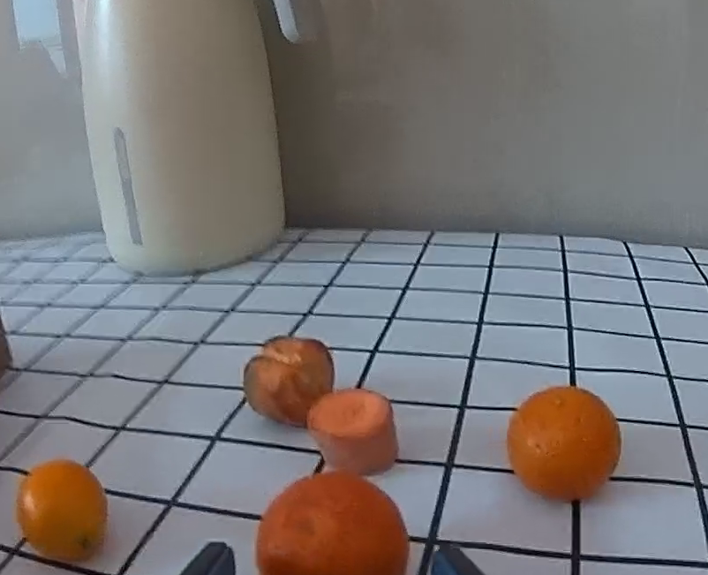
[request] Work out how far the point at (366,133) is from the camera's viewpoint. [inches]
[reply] About 19.3 in.
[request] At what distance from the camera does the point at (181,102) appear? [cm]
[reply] About 39.7 cm.
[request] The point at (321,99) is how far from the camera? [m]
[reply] About 0.488 m.
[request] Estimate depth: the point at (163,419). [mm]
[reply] About 276 mm.
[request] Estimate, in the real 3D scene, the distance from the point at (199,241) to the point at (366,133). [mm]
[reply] About 153 mm.
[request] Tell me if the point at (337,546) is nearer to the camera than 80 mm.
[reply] No.
